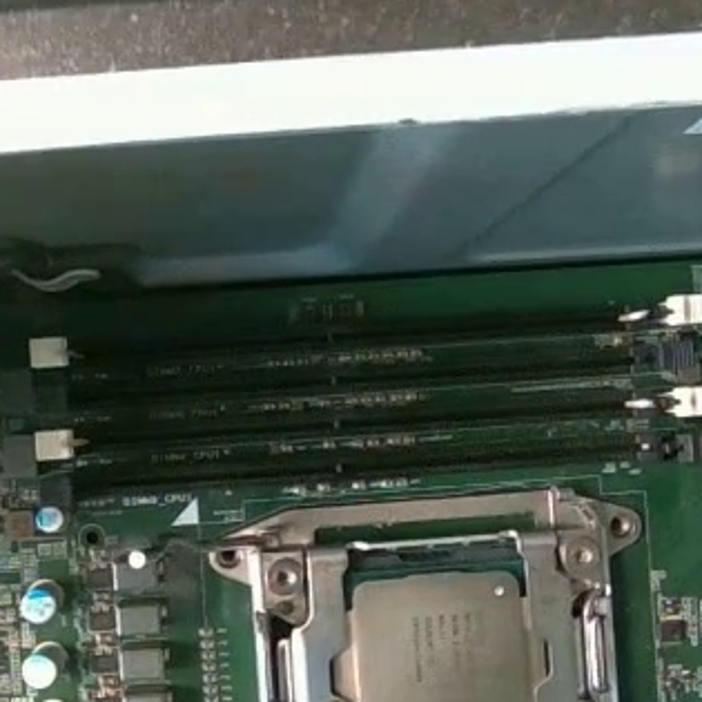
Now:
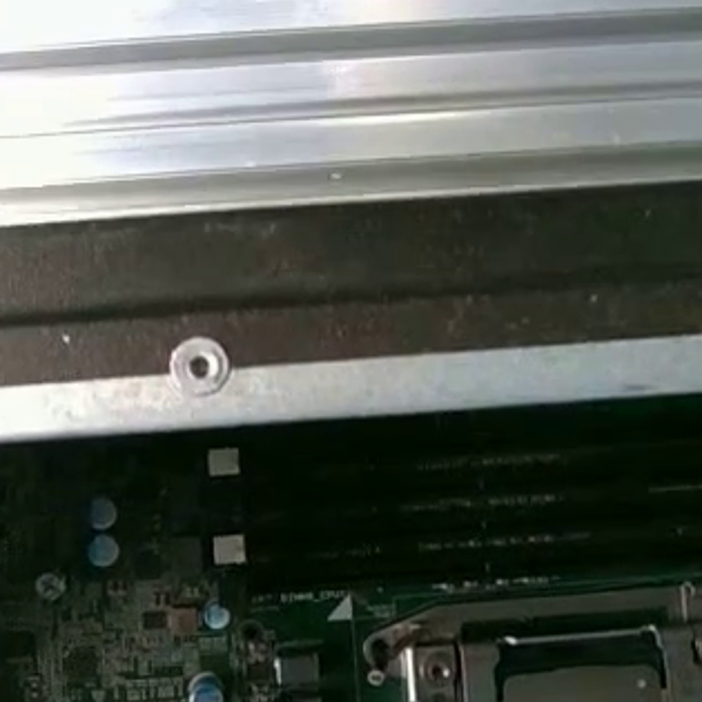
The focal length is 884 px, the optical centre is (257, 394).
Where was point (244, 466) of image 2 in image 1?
[74, 360]
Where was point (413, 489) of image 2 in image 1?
[263, 387]
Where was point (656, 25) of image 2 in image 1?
out of view
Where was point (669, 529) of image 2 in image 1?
[537, 430]
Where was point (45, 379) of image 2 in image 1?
out of view
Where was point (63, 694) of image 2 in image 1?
out of view
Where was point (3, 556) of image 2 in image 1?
out of view
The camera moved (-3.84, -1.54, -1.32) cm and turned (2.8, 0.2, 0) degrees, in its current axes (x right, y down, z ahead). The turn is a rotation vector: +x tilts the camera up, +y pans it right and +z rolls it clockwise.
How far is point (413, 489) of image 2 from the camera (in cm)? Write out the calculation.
In image 1: (263, 387)
Lens distortion: small
With the camera's turn undone = (263, 387) rotated by (-2.8, -0.2, 0) degrees = (260, 430)
Parallax in x = 260 − 413 = -153 px
Pixels from centre = 260 − 257 = 3 px
Depth = (focal length × move right − pixels from centre × move ahead) ÷ parallax = (884 × (-3.84) − 3 × (-1.32)) ÷ (-153) = (-3394.56 − (-3.96)) ÷ (-153) = -3390.6 ÷ (-153) = 22.2 cm
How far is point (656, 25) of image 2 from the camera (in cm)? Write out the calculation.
In image 1: out of view, so can't triangulate
Estimated depth ≈ 25.6 cm
